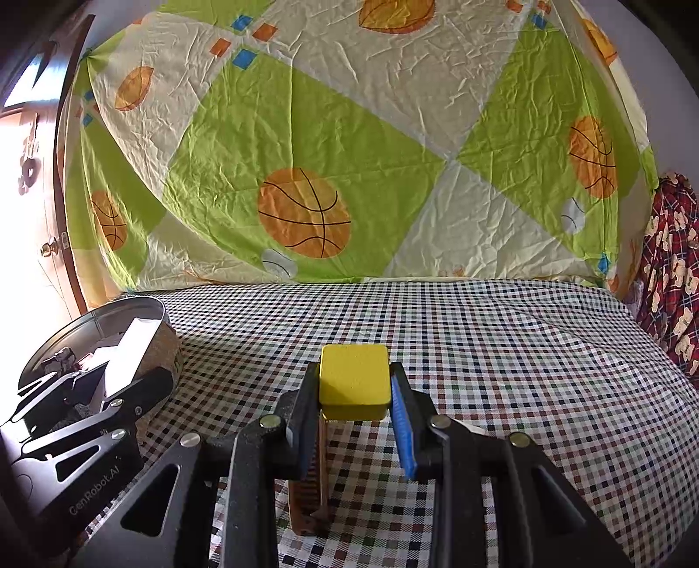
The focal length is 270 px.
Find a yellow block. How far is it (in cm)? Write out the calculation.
Position in the image: (355, 383)
Edge pixels: (354, 344), (354, 420)
Apparent span = 420 − 344 = 76 px
True span ≈ 3.2 cm
Depth = focal length × true span ÷ apparent span = 270 × 3.2 ÷ 76 = 11.4 cm
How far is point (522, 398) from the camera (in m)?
0.20
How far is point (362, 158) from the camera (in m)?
0.37
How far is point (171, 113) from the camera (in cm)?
32.7
